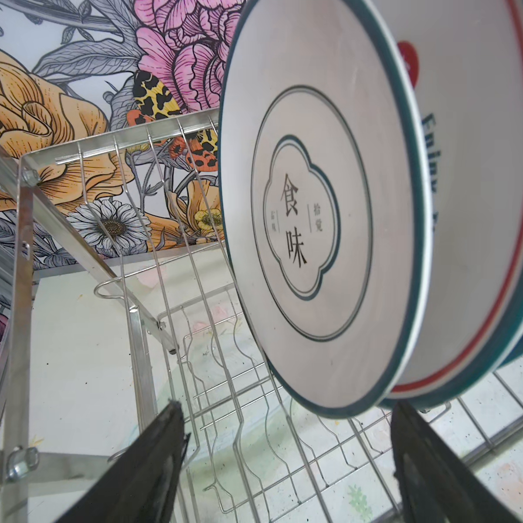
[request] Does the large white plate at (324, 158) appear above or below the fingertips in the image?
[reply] above
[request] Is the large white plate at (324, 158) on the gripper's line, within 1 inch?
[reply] no
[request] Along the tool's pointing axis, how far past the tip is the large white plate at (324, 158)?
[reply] 0.064 meters
